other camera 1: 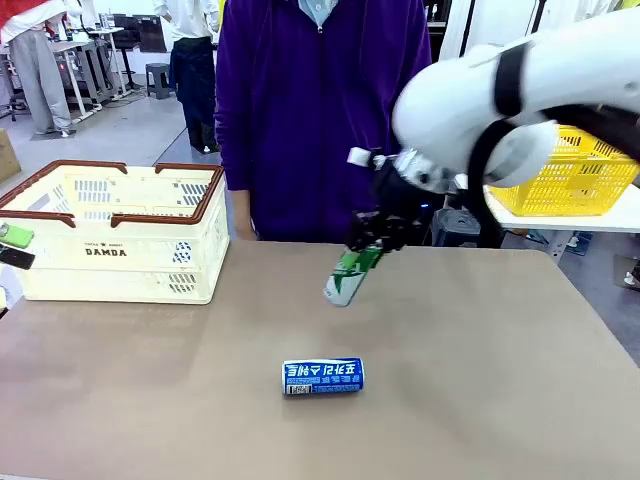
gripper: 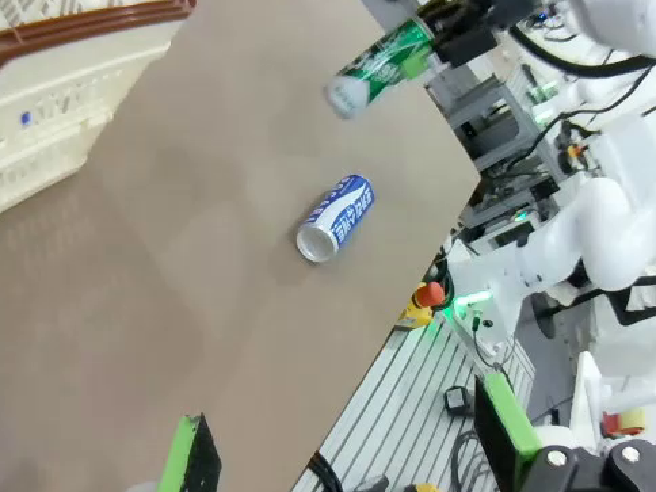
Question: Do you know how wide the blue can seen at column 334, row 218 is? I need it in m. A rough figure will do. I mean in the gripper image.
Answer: 0.05

